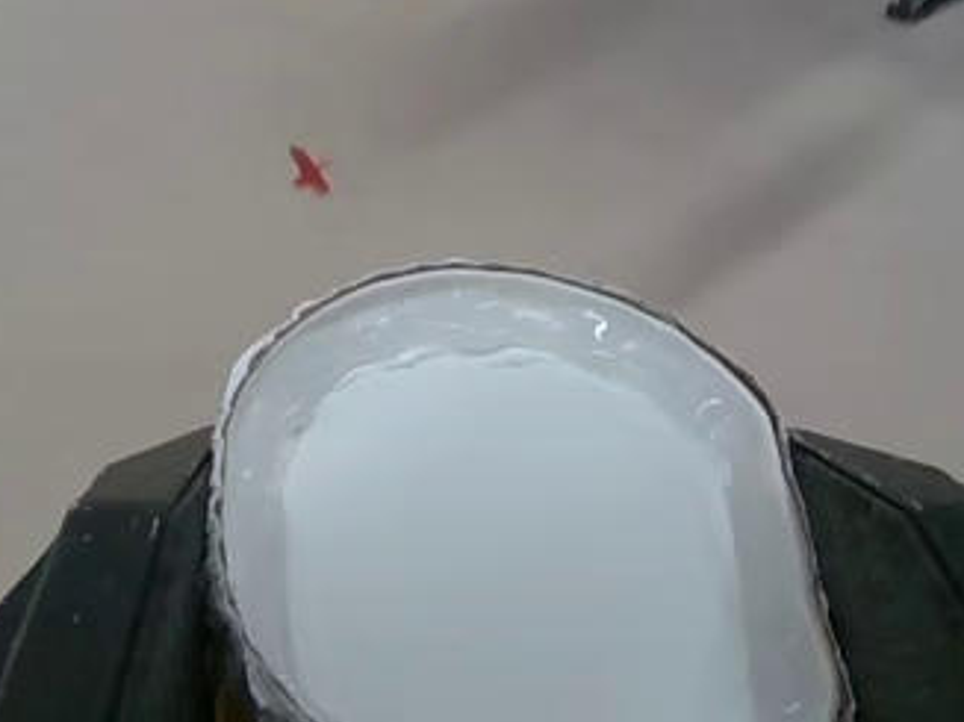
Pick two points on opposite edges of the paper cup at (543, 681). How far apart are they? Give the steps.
Real size ≈ 4.3 cm
Endpoints: (234, 665), (847, 697)
Size in the image = √((847 - 234)² + (697 - 665)²) = 614 px
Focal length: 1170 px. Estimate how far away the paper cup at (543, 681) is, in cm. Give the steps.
Depth = focal length × real size / size in the image = 1170 × 4.3 / 614 = 8.2 cm
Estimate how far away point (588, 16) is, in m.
0.311
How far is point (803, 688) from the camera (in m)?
0.082
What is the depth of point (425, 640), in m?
0.082
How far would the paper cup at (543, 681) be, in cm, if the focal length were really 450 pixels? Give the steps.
Depth = focal length × real size / size in the image = 450 × 4.3 / 614 = 3.2 cm
